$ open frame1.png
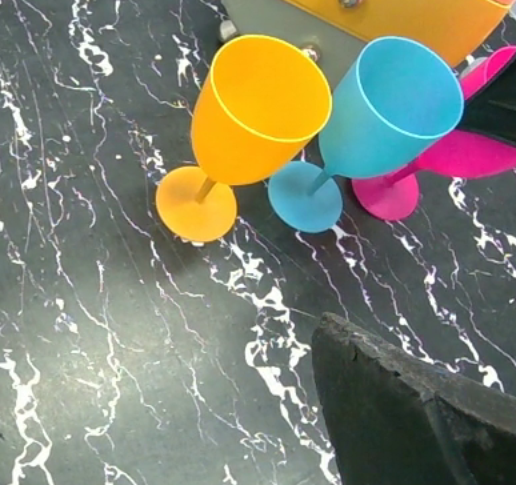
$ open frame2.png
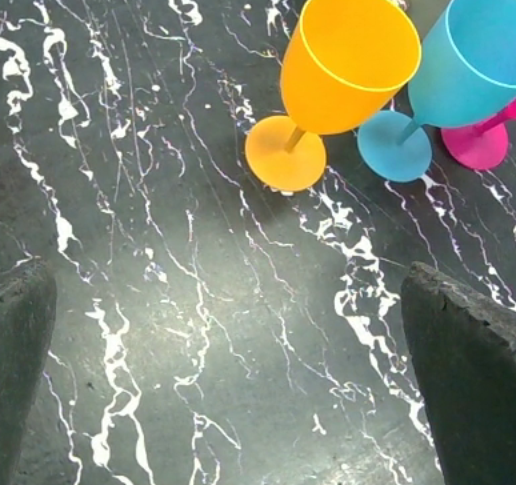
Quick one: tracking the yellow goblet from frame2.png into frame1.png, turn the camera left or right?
left
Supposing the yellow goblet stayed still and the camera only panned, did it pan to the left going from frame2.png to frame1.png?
no
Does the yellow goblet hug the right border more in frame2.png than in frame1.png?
yes
